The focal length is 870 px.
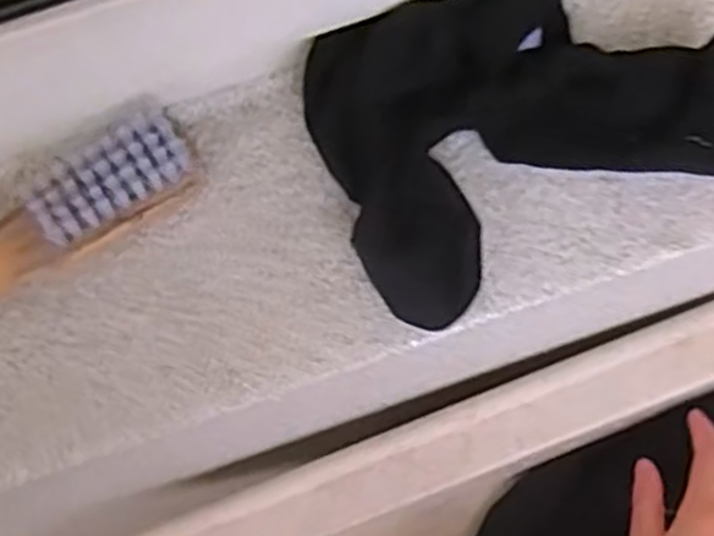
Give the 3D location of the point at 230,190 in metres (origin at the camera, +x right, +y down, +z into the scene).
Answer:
(-0.058, -0.035, 0.414)

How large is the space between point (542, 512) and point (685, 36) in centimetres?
30.9

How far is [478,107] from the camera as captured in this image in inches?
15.12

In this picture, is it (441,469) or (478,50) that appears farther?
(441,469)

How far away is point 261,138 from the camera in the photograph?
0.418m

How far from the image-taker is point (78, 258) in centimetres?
40.3

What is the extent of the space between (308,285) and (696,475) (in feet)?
0.900

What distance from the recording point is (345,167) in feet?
1.250

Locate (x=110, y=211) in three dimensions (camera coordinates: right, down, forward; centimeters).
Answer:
(-10.7, -2.4, 39.2)

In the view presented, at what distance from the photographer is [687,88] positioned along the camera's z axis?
1.236ft

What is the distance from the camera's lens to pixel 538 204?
1.326ft

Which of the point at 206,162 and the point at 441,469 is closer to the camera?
the point at 206,162

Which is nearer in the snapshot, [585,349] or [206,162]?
[206,162]

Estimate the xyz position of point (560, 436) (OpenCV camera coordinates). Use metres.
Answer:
(0.121, 0.100, 0.504)

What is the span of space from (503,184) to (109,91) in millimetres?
182

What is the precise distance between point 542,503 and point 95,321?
0.319m

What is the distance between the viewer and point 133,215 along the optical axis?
39.9 cm

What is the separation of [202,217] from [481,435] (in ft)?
0.693

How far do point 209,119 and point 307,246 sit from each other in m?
0.077

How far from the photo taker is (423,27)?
0.382 metres

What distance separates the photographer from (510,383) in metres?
0.517
